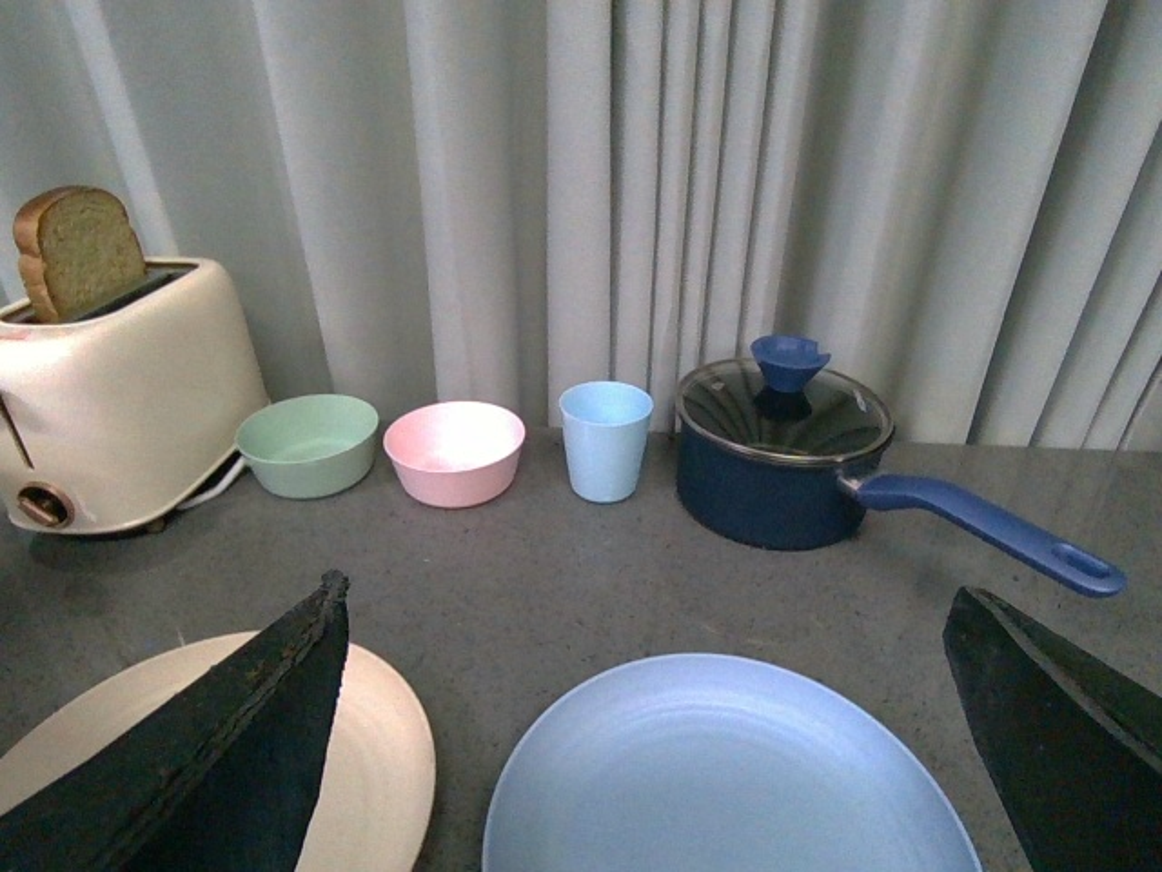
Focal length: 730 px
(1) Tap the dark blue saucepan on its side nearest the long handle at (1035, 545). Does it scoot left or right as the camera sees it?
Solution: left
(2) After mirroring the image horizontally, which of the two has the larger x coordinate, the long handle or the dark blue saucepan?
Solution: the dark blue saucepan
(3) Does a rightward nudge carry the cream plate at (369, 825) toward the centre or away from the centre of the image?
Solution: toward the centre
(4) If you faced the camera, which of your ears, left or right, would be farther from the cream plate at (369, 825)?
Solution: left
